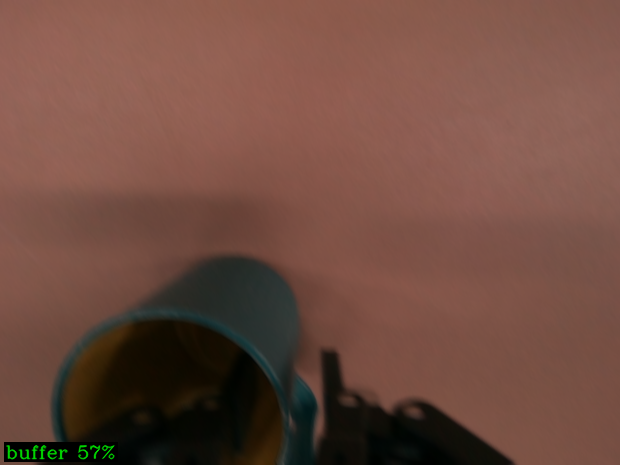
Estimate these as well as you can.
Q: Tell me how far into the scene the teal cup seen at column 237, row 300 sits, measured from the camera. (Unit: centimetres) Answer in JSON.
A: {"answer_cm": 15.1}
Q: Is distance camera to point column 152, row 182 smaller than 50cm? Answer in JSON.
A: {"answer": true}
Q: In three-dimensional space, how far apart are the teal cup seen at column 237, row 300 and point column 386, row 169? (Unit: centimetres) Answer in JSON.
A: {"answer_cm": 10.9}
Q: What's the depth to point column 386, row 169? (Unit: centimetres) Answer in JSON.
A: {"answer_cm": 20.5}
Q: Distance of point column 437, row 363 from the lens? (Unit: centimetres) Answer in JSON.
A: {"answer_cm": 22.1}
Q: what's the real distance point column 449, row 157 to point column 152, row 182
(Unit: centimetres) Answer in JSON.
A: {"answer_cm": 16.4}
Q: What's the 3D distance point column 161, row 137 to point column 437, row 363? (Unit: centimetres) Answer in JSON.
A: {"answer_cm": 20.4}
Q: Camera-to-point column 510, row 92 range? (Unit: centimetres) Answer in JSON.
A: {"answer_cm": 19.8}
